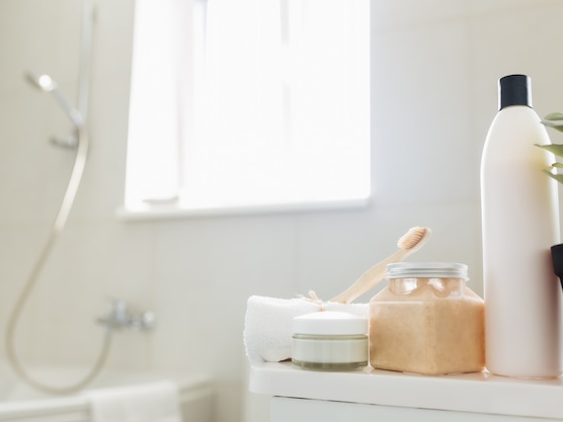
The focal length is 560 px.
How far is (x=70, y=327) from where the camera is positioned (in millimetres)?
1695

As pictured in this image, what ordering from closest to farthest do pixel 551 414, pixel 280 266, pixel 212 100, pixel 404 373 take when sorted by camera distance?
pixel 551 414, pixel 404 373, pixel 280 266, pixel 212 100

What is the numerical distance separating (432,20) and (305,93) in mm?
399

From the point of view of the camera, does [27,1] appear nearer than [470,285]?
No

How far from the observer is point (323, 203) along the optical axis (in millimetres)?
1381

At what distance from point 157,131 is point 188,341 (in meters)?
0.64

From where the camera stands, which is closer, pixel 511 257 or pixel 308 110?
pixel 511 257

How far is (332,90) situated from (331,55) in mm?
101

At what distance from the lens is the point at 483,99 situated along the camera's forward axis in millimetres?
1263

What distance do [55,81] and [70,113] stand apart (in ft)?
0.87

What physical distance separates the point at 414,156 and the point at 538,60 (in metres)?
0.33

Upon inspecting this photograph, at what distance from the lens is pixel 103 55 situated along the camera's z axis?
179 cm

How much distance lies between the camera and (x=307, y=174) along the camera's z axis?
156 centimetres

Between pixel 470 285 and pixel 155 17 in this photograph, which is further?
pixel 155 17

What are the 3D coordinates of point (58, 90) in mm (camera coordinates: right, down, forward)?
(-693, -374, 1763)

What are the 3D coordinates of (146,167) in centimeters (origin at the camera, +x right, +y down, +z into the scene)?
(-41, -13, 173)

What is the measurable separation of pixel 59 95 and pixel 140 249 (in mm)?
516

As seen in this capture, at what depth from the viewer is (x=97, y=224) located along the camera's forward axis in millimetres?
1706

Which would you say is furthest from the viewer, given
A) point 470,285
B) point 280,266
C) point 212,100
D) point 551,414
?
point 212,100

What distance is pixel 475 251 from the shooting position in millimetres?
1222

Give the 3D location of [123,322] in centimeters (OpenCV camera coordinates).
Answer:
(-43, 30, 155)

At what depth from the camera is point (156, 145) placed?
1.73 meters

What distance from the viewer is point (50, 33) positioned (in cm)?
191
